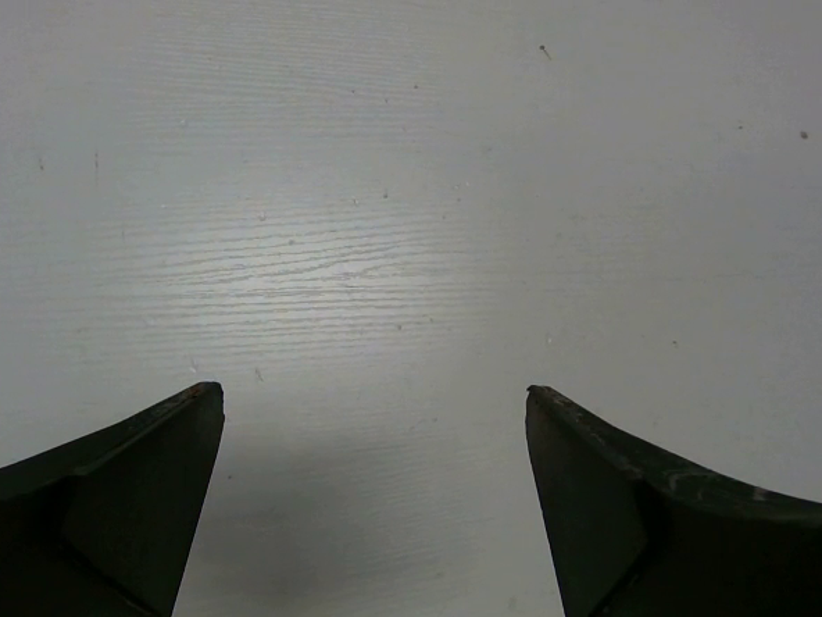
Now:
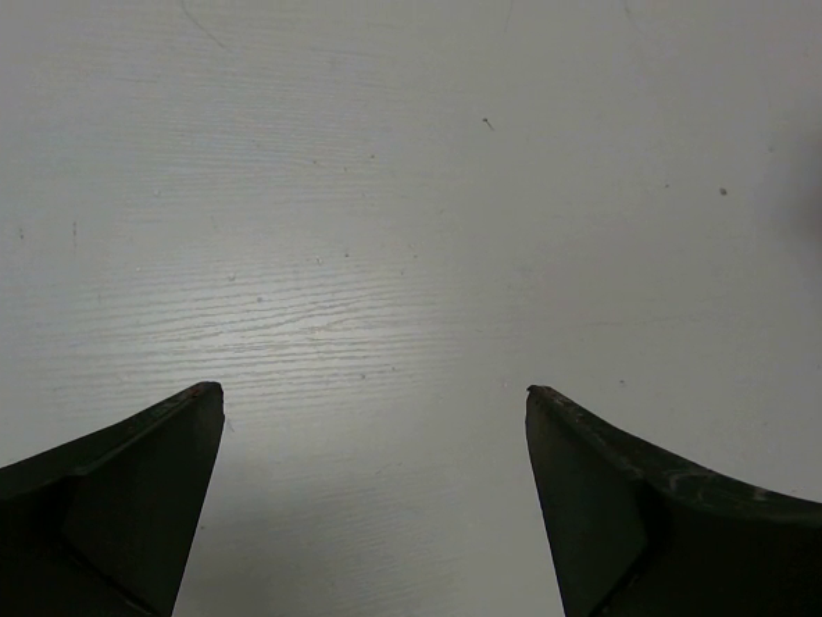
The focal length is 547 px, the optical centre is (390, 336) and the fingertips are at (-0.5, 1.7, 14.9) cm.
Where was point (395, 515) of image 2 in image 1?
[426, 472]
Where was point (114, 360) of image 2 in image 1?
[139, 302]
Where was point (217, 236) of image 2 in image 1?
[247, 172]
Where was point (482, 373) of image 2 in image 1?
[525, 327]
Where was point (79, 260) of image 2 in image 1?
[102, 194]
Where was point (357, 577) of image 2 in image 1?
[385, 533]
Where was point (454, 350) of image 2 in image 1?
[497, 303]
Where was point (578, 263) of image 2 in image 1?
[636, 212]
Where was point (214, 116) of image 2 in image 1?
[244, 37]
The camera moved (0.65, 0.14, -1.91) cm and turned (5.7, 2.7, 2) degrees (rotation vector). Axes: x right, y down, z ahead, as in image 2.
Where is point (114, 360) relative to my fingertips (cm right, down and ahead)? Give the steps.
Match in image 1: (139, 302)
Lens distortion: small
Corrected for the turn = (139, 302) rotated by (-5.7, -2.7, -2) degrees = (107, 366)
Parallax in x = 107 - 114 = -7 px, too small to triangulate
Estimated depth ~ 27.9 cm
Right of the camera = (x - centre x) * depth / focal length = (114 - 390) * 27.9 / 547 = -14.1 cm
Down from the camera = (y - centre y) * depth / focal length = (360 - 336) * 27.9 / 547 = 1.2 cm
Offset = (right, down, depth) - fingertips = (-14.1, 1.2, 27.9) - (-0.5, 1.7, 14.9) = (-13.6, -0.5, 13.0) cm
Between the fingers? no
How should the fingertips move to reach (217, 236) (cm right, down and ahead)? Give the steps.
Match in image 1: (247, 172)
Lens distortion: small
Corrected for the turn = (247, 172) rotated by (-5.7, -2.7, -2) degrees = (218, 233)
Parallax in y = 233 - 236 = -3 px, too small to triangulate
Estimated depth ~ 30.5 cm
Right of the camera = (x - centre x) * depth / focal length = (217 - 390) * 30.5 / 547 = -9.6 cm
Down from the camera = (y - centre y) * depth / focal length = (236 - 336) * 30.5 / 547 = -5.6 cm
Offset = (right, down, depth) - fingertips = (-9.6, -5.6, 30.5) - (-0.5, 1.7, 14.9) = (-9.1, -7.3, 15.6) cm
Between the fingers? no
